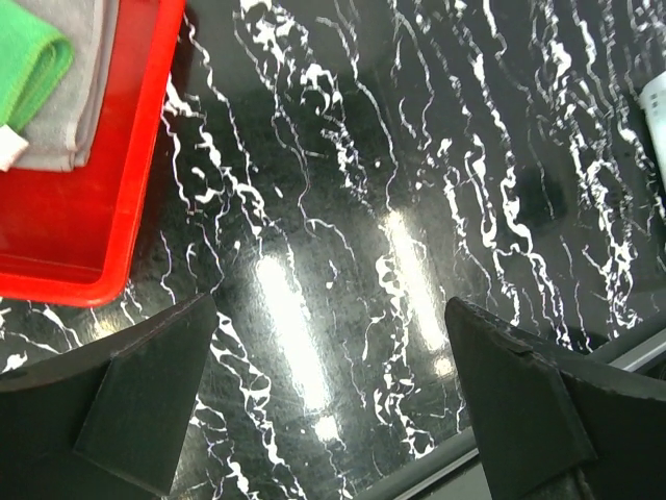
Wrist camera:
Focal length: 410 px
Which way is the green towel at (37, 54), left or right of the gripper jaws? left
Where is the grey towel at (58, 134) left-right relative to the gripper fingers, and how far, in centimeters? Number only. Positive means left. +18.5
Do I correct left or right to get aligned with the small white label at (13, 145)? left
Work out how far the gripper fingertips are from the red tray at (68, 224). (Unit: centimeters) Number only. 25.0
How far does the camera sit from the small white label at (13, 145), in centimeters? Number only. 25.7
